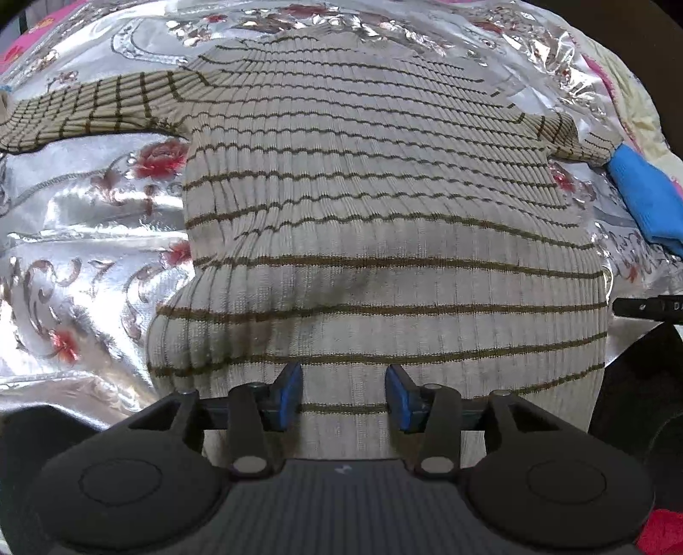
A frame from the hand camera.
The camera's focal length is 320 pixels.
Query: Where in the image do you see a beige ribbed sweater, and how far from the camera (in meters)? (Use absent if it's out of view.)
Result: (x=363, y=205), 0.178 m
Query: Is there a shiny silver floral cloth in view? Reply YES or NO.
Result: YES
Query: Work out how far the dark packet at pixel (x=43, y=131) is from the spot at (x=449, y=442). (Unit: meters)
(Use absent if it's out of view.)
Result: absent
